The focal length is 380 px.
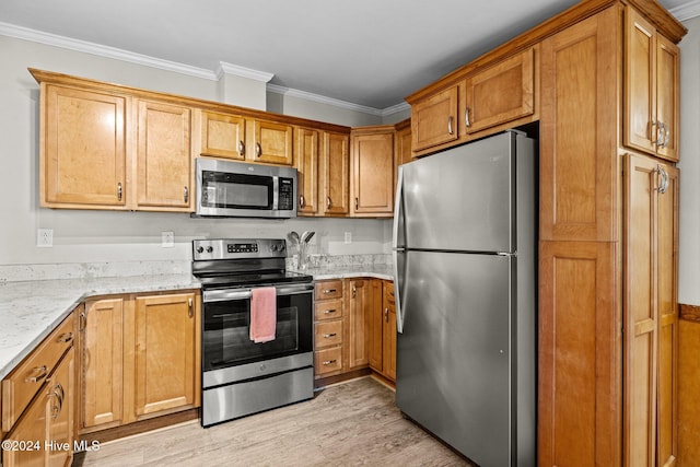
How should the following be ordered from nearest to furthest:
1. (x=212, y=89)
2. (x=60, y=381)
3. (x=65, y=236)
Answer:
(x=60, y=381), (x=65, y=236), (x=212, y=89)

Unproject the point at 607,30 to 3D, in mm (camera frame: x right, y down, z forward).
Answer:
(1144, -904, 1682)

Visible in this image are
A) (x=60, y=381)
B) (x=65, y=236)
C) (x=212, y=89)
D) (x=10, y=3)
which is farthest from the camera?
(x=212, y=89)

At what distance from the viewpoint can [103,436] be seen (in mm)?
2326

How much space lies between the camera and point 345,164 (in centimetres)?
352

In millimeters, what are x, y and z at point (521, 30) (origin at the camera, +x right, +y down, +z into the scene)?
(1099, -1306, 2430)

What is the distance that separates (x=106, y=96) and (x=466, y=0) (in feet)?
7.67

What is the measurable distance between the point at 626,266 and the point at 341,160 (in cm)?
239

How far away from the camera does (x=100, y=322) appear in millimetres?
2238

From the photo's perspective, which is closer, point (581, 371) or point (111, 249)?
point (581, 371)

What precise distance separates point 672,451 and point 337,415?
194 centimetres

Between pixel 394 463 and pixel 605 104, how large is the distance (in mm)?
2121

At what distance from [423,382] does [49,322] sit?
1.96 meters

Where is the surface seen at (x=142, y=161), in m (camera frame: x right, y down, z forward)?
(-1.43, -0.50, 2.61)

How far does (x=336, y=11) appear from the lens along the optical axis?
2258mm

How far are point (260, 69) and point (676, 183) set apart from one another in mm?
2905

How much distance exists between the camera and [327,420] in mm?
2615

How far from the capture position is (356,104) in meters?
3.96

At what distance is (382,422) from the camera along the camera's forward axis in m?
2.59

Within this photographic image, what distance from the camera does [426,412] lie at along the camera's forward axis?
2.38 meters

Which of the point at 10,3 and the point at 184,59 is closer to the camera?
the point at 10,3

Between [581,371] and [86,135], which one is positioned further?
[86,135]

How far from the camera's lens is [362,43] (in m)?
2.64
